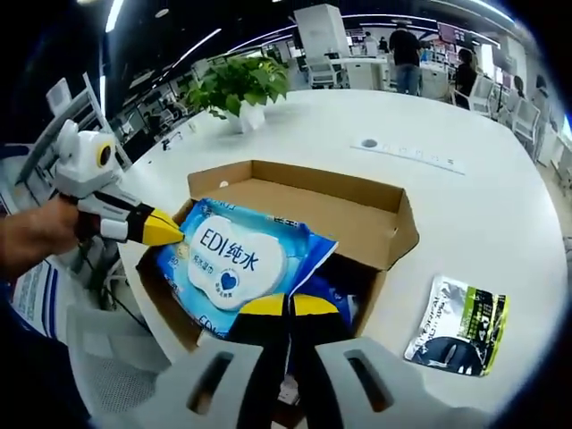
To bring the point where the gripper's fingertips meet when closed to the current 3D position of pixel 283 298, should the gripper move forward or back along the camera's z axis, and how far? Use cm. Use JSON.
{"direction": "back", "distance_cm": 2.4}

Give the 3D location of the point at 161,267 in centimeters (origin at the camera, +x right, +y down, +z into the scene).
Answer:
(-14.8, 6.7, 18.0)

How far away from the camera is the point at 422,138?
15.11 inches

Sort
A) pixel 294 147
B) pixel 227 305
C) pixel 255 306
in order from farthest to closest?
pixel 294 147
pixel 227 305
pixel 255 306

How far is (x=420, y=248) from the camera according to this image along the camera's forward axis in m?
0.22

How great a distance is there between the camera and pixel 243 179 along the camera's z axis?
14.88 inches

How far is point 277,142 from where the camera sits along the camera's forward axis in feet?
1.74

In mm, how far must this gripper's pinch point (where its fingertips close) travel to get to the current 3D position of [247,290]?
42

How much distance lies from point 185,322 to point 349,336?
0.718ft

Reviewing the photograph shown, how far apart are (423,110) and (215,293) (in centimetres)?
82.1

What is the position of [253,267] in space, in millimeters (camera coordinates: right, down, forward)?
(-26, 44, 141)

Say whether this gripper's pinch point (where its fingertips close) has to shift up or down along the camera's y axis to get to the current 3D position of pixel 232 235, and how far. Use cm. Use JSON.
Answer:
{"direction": "up", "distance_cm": 3.3}

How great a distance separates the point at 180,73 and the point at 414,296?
7476mm

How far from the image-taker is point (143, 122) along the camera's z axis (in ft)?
14.89

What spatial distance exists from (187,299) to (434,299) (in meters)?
0.28

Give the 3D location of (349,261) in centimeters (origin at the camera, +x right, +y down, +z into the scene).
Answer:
(5.5, 4.4, 15.4)

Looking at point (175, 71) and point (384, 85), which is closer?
point (384, 85)

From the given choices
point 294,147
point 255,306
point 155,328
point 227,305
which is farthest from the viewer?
point 294,147

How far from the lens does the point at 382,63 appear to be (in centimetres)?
198.6

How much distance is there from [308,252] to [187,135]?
1190 mm

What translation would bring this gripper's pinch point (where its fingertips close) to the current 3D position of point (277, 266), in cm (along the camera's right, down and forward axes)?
(-1.8, -1.4, 0.7)

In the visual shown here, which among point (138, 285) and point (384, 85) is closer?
point (138, 285)

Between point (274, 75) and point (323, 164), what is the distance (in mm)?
416

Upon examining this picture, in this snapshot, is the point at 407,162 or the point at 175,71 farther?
the point at 175,71

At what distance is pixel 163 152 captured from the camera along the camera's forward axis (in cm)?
94.6

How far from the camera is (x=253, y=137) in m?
0.61

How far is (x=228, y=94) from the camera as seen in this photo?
49.9cm
